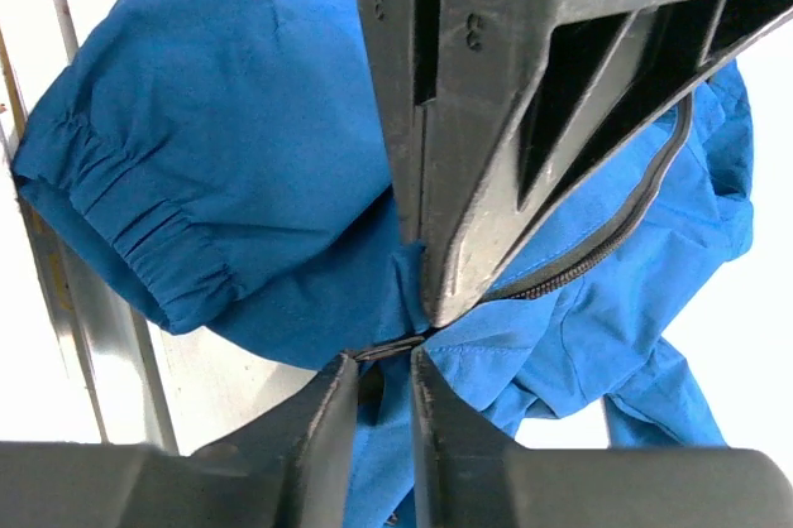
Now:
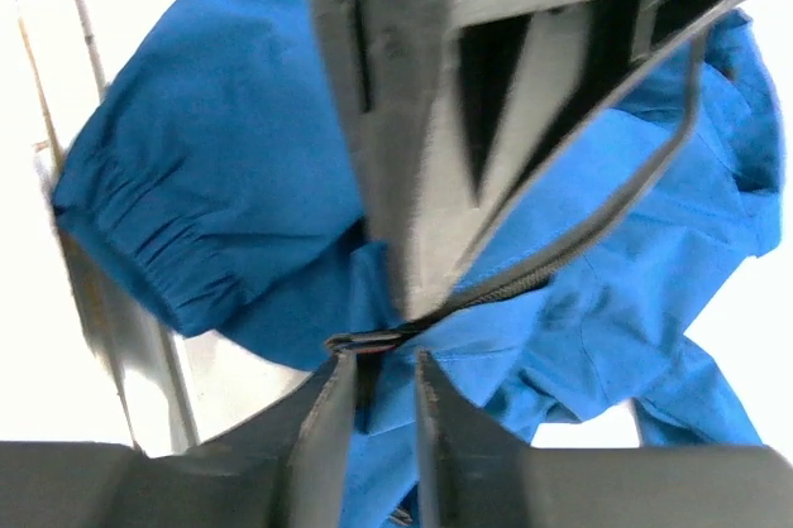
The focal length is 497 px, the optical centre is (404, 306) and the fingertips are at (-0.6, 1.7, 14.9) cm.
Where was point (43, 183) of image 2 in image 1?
[4, 152]
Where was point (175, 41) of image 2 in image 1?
[162, 0]
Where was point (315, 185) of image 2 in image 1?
[320, 175]
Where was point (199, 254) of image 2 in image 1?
[189, 244]
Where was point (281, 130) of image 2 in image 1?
[283, 112]
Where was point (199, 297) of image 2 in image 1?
[191, 292]
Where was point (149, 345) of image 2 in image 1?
[124, 336]
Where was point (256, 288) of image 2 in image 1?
[250, 283]
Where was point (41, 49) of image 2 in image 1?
out of view
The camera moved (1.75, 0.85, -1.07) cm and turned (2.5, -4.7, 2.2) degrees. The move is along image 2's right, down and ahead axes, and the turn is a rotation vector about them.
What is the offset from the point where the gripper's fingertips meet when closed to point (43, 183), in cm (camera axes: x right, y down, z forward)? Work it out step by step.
In image 1: (4, 152)
Lens distortion: small
Corrected for the turn = (4, 152) rotated by (-2.5, 4.7, -2.2) degrees = (66, 197)
Disparity in x = 66 - 43 = 23 px
Pixels from centre = 66 - 404 = -338 px
Depth = (focal length * move right - pixels from centre * move ahead) / disparity = (497 * 1.75 - (-338) * (-1.07)) / 23 = (869.75 - 361.66) / 23 = 508.09 / 23 = 22.1 cm
Right of the camera ~ -16.3 cm
Down from the camera ~ -5.6 cm
Offset = (right, down, depth) - fingertips = (-16.3, -5.6, 22.1) - (-0.6, 1.7, 14.9) = (-15.7, -7.3, 7.2) cm
Would closing now pinch that exact spot? no
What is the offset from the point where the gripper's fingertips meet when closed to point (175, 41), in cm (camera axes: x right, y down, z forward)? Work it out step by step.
In image 1: (162, 0)
Lens distortion: small
Corrected for the turn = (162, 0) rotated by (-2.5, 4.7, -2.2) degrees = (205, 47)
Disparity in x = 205 - 175 = 30 px
Pixels from centre = 205 - 404 = -199 px
Depth = (focal length * move right - pixels from centre * move ahead) / disparity = (497 * 1.75 - (-199) * (-1.07)) / 30 = (869.75 - 212.93) / 30 = 656.82 / 30 = 21.9 cm
Right of the camera ~ -10.2 cm
Down from the camera ~ -11.9 cm
Offset = (right, down, depth) - fingertips = (-10.2, -11.9, 21.9) - (-0.6, 1.7, 14.9) = (-9.6, -13.6, 7.0) cm
Would closing now pinch that exact spot? no
